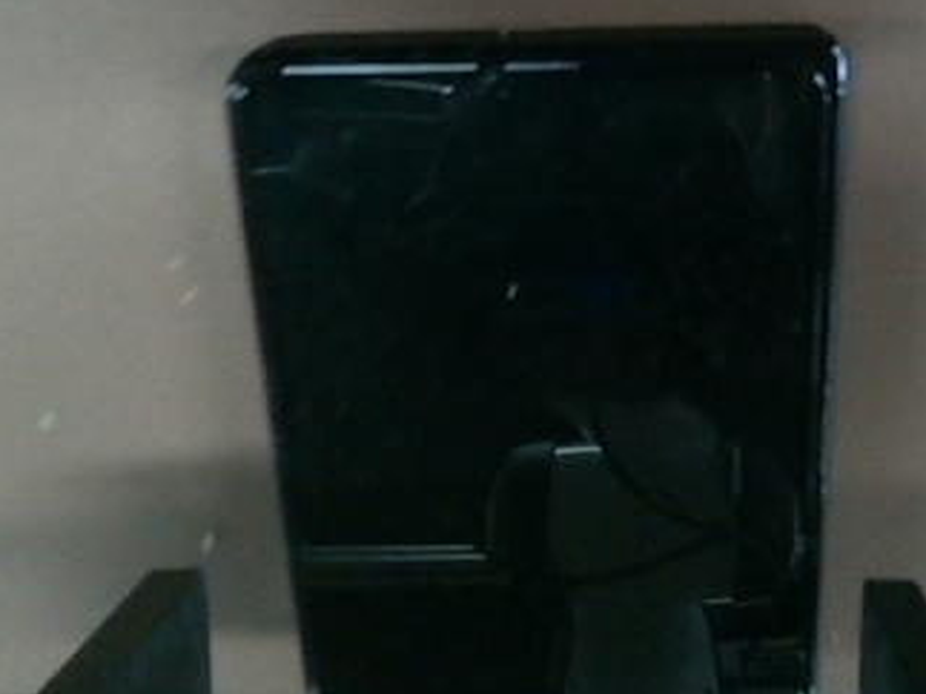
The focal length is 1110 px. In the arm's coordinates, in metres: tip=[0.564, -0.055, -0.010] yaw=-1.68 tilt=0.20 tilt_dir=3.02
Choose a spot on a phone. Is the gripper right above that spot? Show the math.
Phone: at (543, 250)
Going straight down, the gripper lands at: (544, 603)
Gap right in the picture ≈ 0.002 m
Gap up in the picture ≈ 0.063 m
Picture right, in the arm's axes = (cos(yaw), sin(yaw)) = (cos(-1.68), sin(-1.68)) = (-0.109, -0.994)
Picture up, in the arm's axes = (-sin(yaw), cos(yaw)) = (0.994, -0.109)
Move = gap right × picture right + gap up × picture up = 0.002 × (-0.109, -0.994) + 0.063 × (0.994, -0.109) = (0.062, -0.009) m
New position = tip + move = (0.564, -0.055) + (0.062, -0.009) = (0.626, -0.064) m
Length of the move = √(0.062² + (-0.009)²) = 0.063 m
Lined up (within 0.02 m)? 0.063 ≥ 0.02, so no
